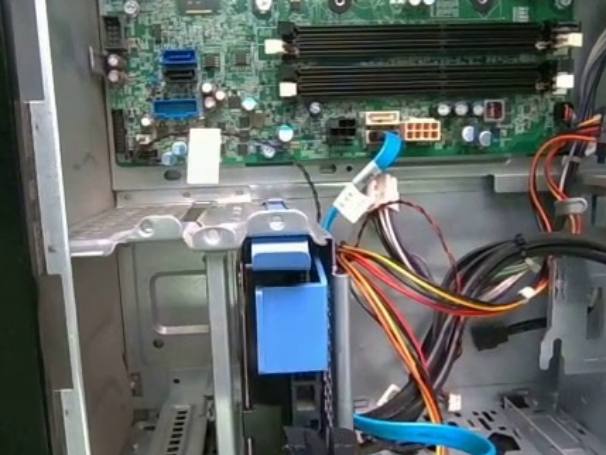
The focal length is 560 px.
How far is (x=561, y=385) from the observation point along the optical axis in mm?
328

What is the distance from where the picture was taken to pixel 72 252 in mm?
153

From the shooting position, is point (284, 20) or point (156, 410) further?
point (156, 410)

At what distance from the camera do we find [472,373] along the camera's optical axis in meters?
0.340

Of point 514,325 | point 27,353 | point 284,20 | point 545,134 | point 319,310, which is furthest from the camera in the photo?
point 514,325

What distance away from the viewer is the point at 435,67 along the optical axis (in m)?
0.291

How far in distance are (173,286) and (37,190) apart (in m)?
0.178

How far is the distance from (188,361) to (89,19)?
0.189 m

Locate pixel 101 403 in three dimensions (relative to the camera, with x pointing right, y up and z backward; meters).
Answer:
(-0.090, -0.078, -0.243)

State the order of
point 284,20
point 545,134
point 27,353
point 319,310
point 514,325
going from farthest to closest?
point 514,325 > point 545,134 > point 284,20 > point 319,310 > point 27,353

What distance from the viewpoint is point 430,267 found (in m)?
0.322

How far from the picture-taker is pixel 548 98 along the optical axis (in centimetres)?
30.6

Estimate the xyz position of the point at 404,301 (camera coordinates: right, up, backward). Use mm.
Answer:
(58, -43, -323)

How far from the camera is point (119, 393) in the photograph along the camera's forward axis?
27.6 cm

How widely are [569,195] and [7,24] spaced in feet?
0.896

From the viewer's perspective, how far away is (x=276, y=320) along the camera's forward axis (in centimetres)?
16.3

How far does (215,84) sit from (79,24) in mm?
69

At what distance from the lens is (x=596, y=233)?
0.287 m

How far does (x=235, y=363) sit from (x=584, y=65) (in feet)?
0.844

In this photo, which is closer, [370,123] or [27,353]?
[27,353]

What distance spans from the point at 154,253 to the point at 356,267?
115 millimetres

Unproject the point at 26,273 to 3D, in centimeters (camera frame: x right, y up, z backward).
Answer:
(-7.0, -1.2, -13.8)

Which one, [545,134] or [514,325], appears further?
[514,325]
